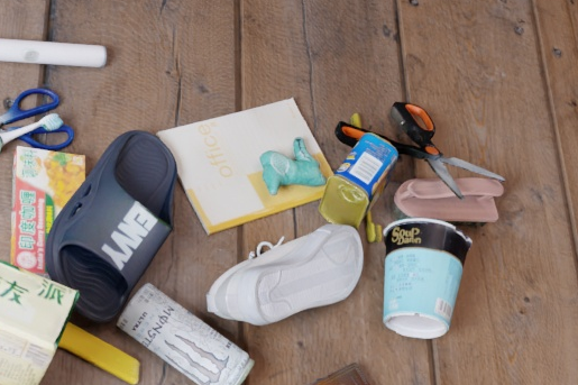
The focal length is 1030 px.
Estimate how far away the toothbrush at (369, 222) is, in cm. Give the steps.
Edges: (353, 113), (375, 243)
Actual size parallel to the image plane ~ 17.1 cm
Size in the image = sqrt((375 - 353)**2 + (243 - 113)**2) = 132 px
Depth = focal length * actual size / size in the image = 1030 * 17.1 / 132 = 133.4 cm
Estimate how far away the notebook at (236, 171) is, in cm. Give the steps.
Edges: (181, 184), (317, 141)
Actual size parallel to the image plane ~ 17.7 cm
Size in the image = sqrt((317 - 181)**2 + (184 - 141)**2) = 143 px
Depth = focal length * actual size / size in the image = 1030 * 17.7 / 143 = 127.5 cm
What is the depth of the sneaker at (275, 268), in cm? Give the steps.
Edges: (206, 301), (363, 255)
Actual size parallel to the image plane ~ 18.9 cm
Size in the image = sqrt((363 - 206)**2 + (301 - 255)**2) = 164 px
Depth = focal length * actual size / size in the image = 1030 * 18.9 / 164 = 118.7 cm
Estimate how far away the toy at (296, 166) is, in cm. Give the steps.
Edges: (265, 187), (319, 164)
Actual size parallel to the image plane ~ 7.2 cm
Size in the image = sqrt((319 - 265)**2 + (187 - 164)**2) = 59 px
Depth = focal length * actual size / size in the image = 1030 * 7.2 / 59 = 125.7 cm
